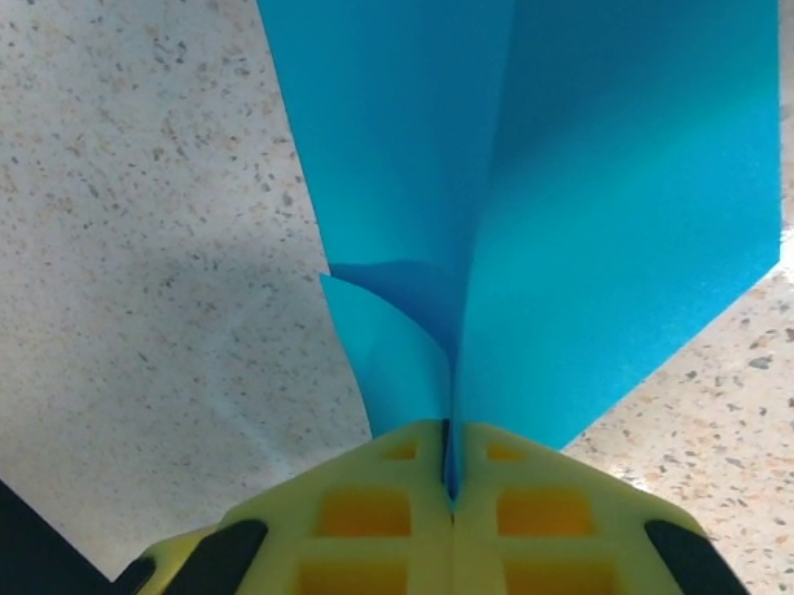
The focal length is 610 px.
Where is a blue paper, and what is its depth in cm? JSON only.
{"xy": [524, 45], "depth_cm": 10.4}
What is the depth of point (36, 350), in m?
0.307
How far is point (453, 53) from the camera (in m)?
0.111
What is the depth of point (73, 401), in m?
0.324
